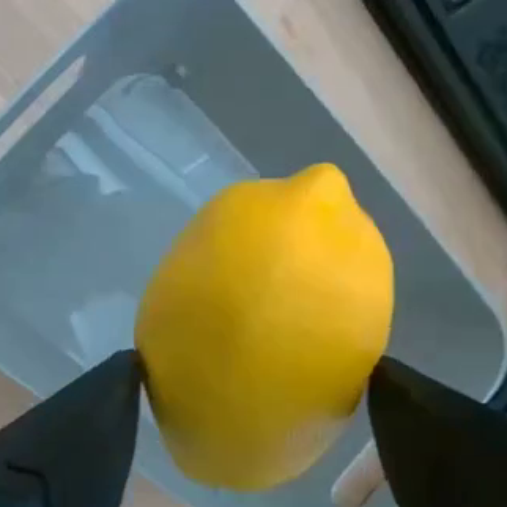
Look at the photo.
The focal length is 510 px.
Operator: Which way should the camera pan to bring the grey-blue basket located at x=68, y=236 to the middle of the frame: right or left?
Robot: left
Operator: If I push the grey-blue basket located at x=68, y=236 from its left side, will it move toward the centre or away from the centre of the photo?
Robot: toward the centre
